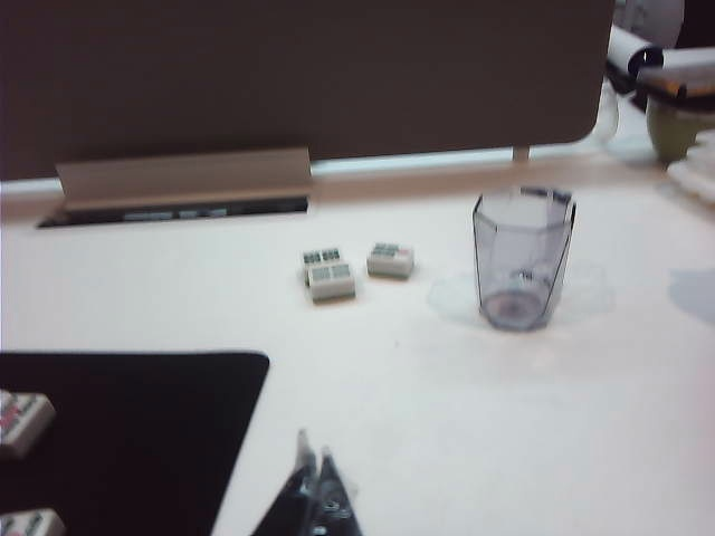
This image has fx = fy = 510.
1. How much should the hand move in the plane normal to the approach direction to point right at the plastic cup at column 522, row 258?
12.9 centimeters to the right, 12.5 centimeters down.
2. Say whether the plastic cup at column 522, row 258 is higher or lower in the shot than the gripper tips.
Higher.
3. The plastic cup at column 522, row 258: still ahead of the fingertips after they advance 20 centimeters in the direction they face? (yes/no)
Yes.
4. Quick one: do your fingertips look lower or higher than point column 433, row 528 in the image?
Higher.
